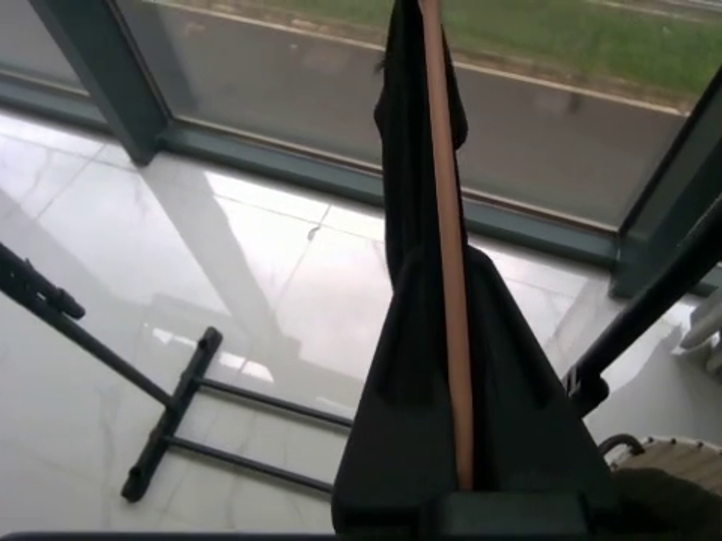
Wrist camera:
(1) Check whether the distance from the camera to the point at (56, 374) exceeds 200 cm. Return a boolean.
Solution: false
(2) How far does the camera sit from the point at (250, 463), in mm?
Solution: 1072 mm
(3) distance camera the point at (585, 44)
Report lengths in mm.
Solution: 883 mm
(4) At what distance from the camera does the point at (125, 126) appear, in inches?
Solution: 56.3 in
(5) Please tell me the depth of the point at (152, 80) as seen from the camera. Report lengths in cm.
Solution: 143.3 cm
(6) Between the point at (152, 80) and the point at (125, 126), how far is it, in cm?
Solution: 15.3 cm
